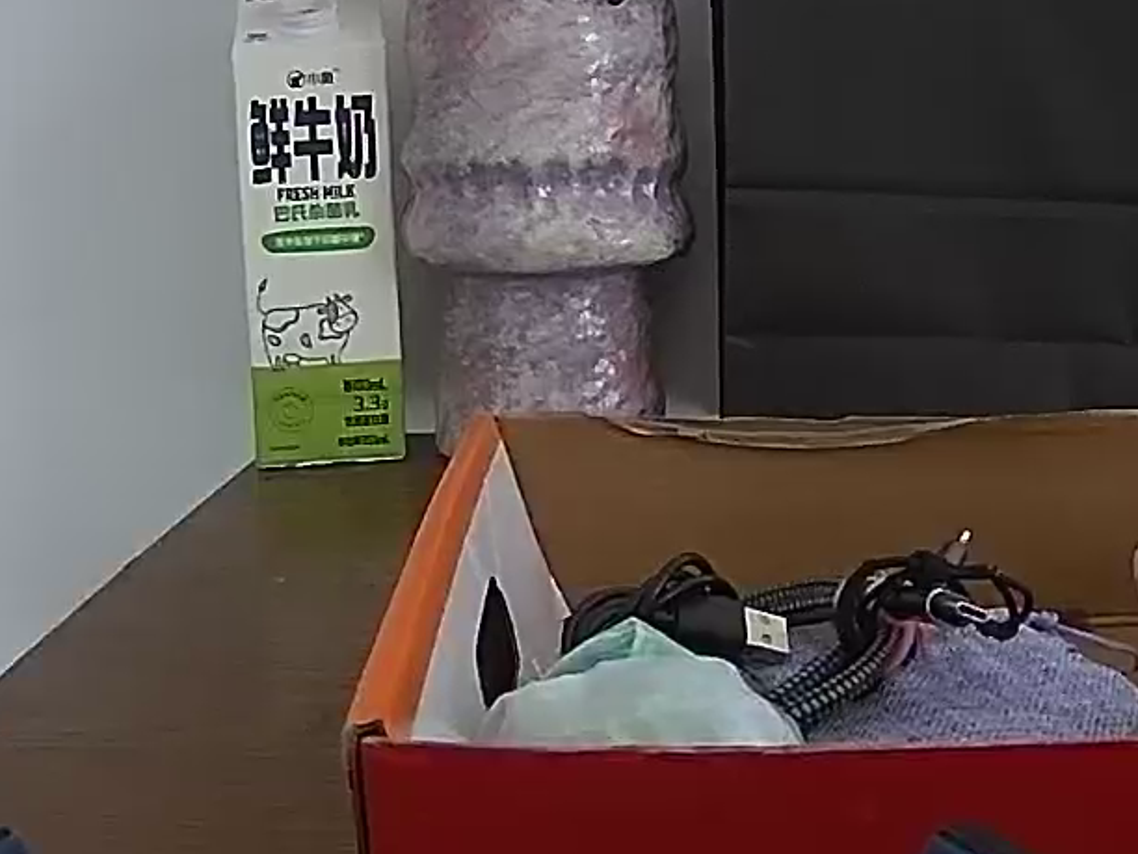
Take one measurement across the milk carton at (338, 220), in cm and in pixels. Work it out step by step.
Real size ≈ 6.8 cm
Endpoints: (244, 224), (391, 218)
Apparent size = √((391 - 244)² + (224 - 218)²) = 147 px
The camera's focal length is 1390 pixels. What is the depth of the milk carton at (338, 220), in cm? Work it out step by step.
Distance from the camera = focal length × real size / apparent size = 1390 × 6.8 / 147 = 64.3 cm
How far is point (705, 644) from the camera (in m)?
0.316
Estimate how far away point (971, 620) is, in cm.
28.2
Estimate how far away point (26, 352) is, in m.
0.778
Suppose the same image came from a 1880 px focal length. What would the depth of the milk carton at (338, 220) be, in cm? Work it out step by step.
Distance from the camera = focal length × real size / apparent size = 1880 × 6.8 / 147 = 87.0 cm
